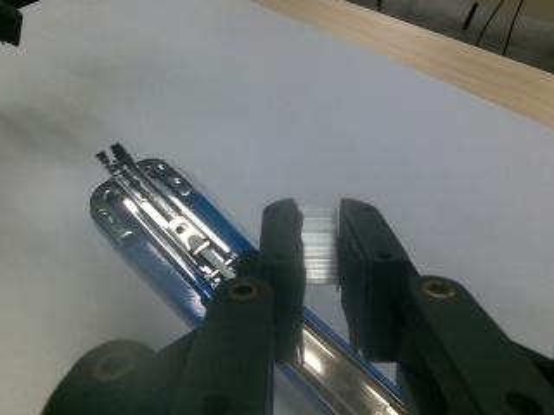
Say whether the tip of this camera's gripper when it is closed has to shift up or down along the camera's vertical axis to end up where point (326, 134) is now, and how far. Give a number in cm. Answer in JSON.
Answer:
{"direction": "up", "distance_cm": 6.0}

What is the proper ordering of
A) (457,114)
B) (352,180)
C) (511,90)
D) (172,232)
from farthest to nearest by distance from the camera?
(511,90), (457,114), (352,180), (172,232)

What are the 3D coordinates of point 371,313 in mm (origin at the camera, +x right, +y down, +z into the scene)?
(19, 22, 76)

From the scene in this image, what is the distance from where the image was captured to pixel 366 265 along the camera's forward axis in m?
0.08

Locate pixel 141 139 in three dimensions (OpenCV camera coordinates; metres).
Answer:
(-0.100, -0.051, 0.280)

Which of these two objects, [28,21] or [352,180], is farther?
[28,21]

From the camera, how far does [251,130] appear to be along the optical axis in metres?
0.28

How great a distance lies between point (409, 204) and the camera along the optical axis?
0.23 meters

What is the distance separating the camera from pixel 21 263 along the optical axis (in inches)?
8.71

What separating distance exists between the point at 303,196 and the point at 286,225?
0.499 ft

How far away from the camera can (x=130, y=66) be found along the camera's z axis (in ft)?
1.11

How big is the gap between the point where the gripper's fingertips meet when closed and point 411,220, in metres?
0.13

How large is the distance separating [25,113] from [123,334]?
8.73 inches

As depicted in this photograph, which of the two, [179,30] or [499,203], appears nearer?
[499,203]

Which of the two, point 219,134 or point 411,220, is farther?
point 219,134

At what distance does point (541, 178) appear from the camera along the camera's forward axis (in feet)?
0.77

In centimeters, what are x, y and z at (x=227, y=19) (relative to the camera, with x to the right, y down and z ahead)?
(-5.0, -19.0, 37.9)

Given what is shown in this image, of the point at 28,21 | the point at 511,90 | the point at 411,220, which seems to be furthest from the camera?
the point at 28,21

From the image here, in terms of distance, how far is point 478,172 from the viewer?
0.795 ft

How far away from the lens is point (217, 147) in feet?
0.89

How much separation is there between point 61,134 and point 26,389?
18.6 cm

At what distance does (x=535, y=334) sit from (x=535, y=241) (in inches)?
2.22

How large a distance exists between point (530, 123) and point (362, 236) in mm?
255

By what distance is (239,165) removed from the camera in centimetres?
25.8

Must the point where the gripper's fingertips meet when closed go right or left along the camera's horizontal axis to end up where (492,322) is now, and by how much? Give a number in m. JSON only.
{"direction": "right", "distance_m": 0.024}

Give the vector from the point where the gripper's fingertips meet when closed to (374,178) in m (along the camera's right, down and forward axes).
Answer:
(0.053, -0.025, 0.132)

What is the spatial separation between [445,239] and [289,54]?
0.706 feet
